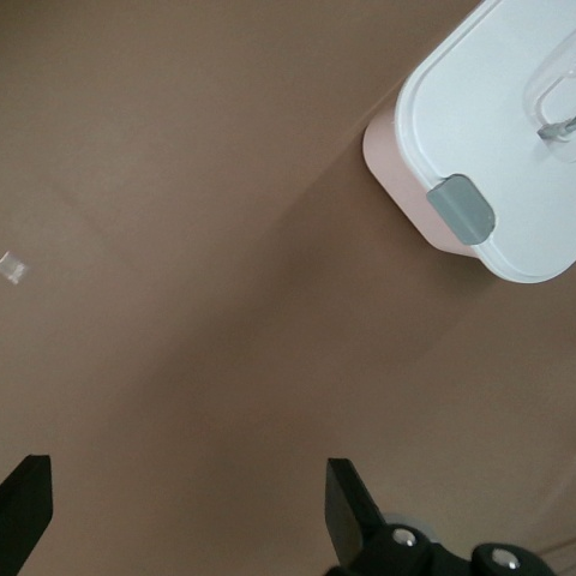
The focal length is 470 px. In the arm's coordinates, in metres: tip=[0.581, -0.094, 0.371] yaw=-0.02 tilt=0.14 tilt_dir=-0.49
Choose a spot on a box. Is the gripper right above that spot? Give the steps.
Box: at (504, 144)
Spot straight below the gripper: (170, 298)
Gap right in the picture ≈ 0.286 m
Gap up in the picture ≈ 0.147 m
Picture right, in the arm's axes = (cos(yaw), sin(yaw)) = (cos(-0.02), sin(-0.02)) = (1.000, -0.020)
Picture up, in the arm's axes = (-sin(yaw), cos(yaw)) = (0.020, 1.000)
Move = gap right × picture right + gap up × picture up = 0.286 × (1.000, -0.020) + 0.147 × (0.020, 1.000) = (0.289, 0.141) m
New position = tip + move = (0.581, -0.094) + (0.289, 0.141) = (0.870, 0.047) m
Length of the move = √(0.289² + 0.141²) = 0.322 m
Lined up (within 0.02 m)? 0.322 ≥ 0.02, so no
